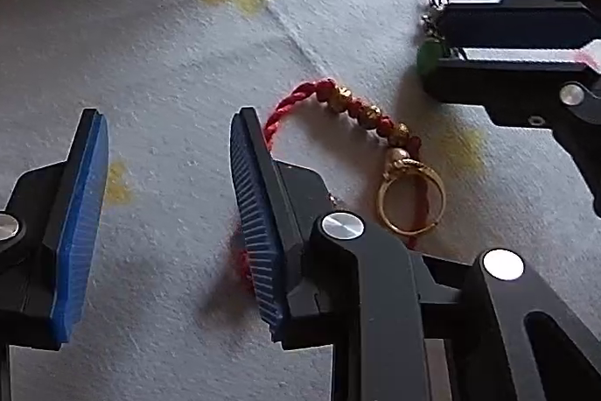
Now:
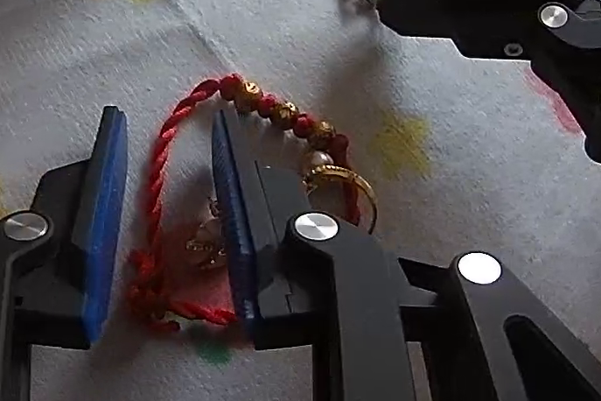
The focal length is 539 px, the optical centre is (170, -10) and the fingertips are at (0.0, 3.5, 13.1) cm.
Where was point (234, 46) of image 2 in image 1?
[327, 57]
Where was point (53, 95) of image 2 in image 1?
[173, 89]
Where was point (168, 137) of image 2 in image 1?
[272, 130]
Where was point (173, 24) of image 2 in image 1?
[275, 35]
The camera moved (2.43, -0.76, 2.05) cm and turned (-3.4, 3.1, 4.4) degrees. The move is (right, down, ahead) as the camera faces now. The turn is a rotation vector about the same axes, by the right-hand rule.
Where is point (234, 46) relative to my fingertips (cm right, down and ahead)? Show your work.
In image 1: (327, 57)
Lens distortion: too large to triangulate
Estimated depth ≈ 14.9 cm
Right of the camera = (x − centre x) × depth / focal length = (234 − 170) × 14.9 / 539 = 1.8 cm
Down from the camera = (y − centre y) × depth / focal length = (46 − (-10)) × 14.9 / 539 = 1.5 cm
Offset = (right, down, depth) − fingertips = (1.8, 1.5, 14.9) − (0.0, 3.5, 13.1) = (1.8, -2.0, 1.8) cm
If I closed now, would that point be between the fingertips? no
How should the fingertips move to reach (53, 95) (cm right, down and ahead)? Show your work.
In image 1: (173, 89)
Lens distortion: small
Corrected for the turn = (173, 89) rotated by (3.4, -3.1, -4.4) degrees = (150, 57)
Parallax in x = 150 − 53 = 97 px
Pixels from centre = 150 − 170 = -20 px
Depth = (focal length × move right − pixels from centre × move ahead) / parallax = (539 × 2.43 − (-20) × 2.05) / 97 = (1309.77 − (-41)) / 97 = 1350.77 / 97 = 13.9 cm
Right of the camera = (x − centre x) × depth / focal length = (53 − 170) × 13.9 / 539 = -3.0 cm
Down from the camera = (y − centre y) × depth / focal length = (95 − (-10)) × 13.9 / 539 = 2.7 cm
Offset = (right, down, depth) − fingertips = (-3.0, 2.7, 13.9) − (0.0, 3.5, 13.1) = (-3.0, -0.8, 0.8) cm
If I closed now, would that point be between the fingertips? maybe
